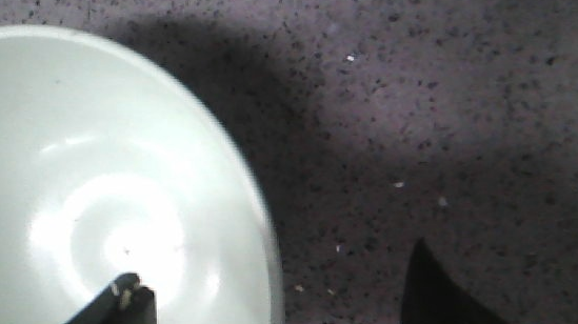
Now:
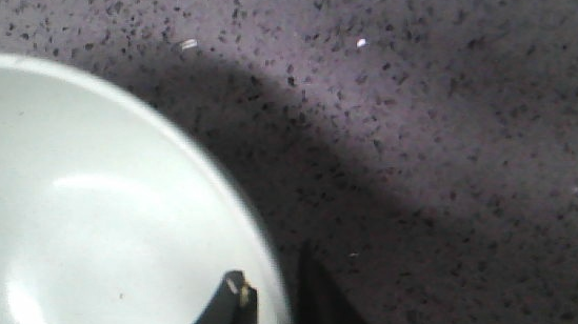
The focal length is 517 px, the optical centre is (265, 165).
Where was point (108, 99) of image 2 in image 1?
moved
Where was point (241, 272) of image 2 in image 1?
on the gripper
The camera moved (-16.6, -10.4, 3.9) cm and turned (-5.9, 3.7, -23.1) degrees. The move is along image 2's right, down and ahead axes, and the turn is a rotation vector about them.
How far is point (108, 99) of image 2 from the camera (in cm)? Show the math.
Same point in image 1: it moved, so can't triangulate
Depth ≈ 12.0 cm
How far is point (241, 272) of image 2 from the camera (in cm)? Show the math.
Same point in image 1: it moves with the camera, so can't triangulate
Depth ≈ 11.2 cm
